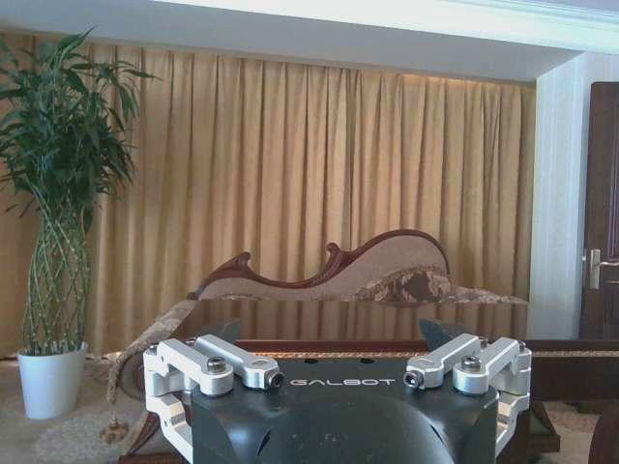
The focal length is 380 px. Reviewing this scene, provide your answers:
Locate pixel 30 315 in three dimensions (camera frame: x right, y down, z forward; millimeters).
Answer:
(-1503, 421, 2027)

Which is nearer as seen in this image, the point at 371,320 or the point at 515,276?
the point at 371,320

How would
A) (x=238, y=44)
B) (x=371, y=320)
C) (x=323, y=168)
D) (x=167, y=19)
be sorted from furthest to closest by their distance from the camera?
(x=323, y=168)
(x=238, y=44)
(x=167, y=19)
(x=371, y=320)

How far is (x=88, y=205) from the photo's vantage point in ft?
6.93

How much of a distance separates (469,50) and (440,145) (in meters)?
0.81

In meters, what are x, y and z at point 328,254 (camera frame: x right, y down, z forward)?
(0.135, 0.135, 2.938)

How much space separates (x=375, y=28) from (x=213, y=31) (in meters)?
1.01

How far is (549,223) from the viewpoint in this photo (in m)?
2.62

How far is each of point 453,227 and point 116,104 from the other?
276.7 centimetres

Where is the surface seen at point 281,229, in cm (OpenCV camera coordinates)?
(-22.3, -5.9, 296.0)

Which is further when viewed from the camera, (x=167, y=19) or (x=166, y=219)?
(x=166, y=219)

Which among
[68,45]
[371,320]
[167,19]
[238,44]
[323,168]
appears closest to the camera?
[371,320]

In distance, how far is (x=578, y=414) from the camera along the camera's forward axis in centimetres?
222.4

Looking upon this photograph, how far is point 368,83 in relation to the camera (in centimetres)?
304.5

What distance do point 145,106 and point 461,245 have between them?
2.71 metres

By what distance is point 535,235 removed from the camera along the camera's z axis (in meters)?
2.75

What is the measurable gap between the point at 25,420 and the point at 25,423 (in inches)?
1.47

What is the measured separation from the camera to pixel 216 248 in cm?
289.6

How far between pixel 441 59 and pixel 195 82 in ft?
5.84

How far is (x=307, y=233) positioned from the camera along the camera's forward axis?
2.95 metres

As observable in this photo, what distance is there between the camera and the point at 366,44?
2.48 meters

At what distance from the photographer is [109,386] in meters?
1.39

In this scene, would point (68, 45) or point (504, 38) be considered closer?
point (68, 45)
